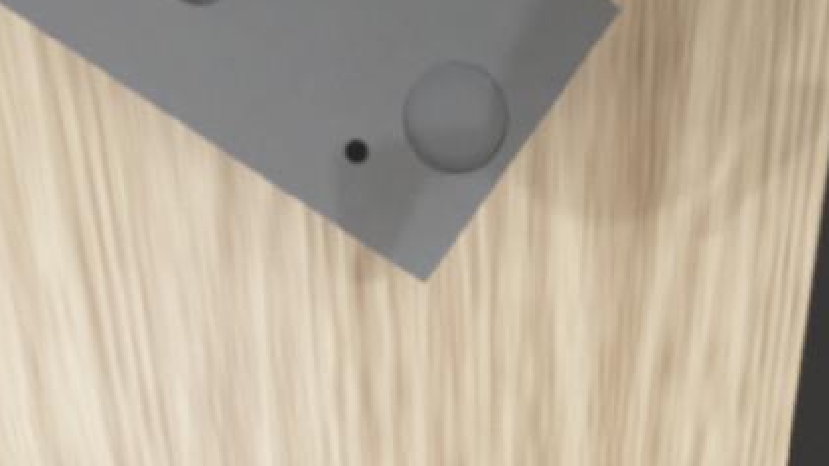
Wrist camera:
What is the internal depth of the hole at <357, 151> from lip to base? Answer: About 1.0 cm.
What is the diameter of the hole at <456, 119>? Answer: About 3.1 cm.
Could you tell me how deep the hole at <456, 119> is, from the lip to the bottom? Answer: About 0.4 cm.
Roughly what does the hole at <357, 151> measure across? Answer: About 0.7 cm.
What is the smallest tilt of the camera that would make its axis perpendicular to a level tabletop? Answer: About 12°.
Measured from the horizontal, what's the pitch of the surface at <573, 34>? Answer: About 0°.
